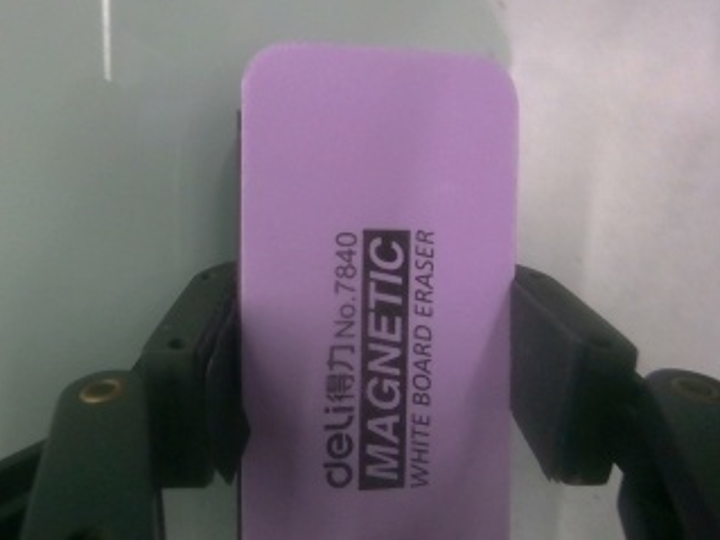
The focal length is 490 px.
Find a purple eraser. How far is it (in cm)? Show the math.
Location: (378, 127)
Endpoints: (239, 291), (506, 295)
Size in the image = √((506 - 239)² + (295 - 291)²) = 267 px
Physical size ≈ 4.3 cm
Distance from the camera = focal length · physical size / size in the image = 490 · 4.3 / 267 = 7.9 cm
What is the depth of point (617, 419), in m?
0.066
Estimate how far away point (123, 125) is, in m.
0.155
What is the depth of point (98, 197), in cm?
15.0
